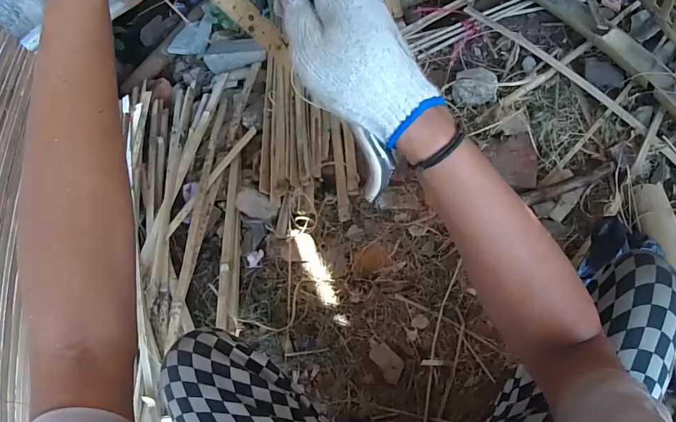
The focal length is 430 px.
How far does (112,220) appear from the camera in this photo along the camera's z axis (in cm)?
24.5

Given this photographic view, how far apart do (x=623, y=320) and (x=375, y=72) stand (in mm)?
328

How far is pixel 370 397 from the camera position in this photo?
737mm

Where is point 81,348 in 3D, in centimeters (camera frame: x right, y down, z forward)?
(-15.4, 8.6, 22.2)

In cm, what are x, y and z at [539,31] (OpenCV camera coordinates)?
(56.1, -47.6, 100.7)

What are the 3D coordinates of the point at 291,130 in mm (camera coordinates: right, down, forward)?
(-102, -179, 955)

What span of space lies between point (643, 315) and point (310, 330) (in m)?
0.611

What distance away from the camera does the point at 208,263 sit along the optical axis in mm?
953

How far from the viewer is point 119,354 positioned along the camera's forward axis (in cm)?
24.4

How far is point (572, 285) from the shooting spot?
30.4cm

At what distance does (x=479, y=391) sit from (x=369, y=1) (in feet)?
2.166

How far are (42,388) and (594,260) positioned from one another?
71.8 centimetres

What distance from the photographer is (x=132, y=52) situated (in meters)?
1.535

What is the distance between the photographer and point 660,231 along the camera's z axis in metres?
0.631

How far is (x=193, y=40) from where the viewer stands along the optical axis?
1353 mm

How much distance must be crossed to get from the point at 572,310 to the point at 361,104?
0.745 ft

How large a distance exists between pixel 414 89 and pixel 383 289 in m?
0.596

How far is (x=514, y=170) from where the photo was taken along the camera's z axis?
79.3 cm
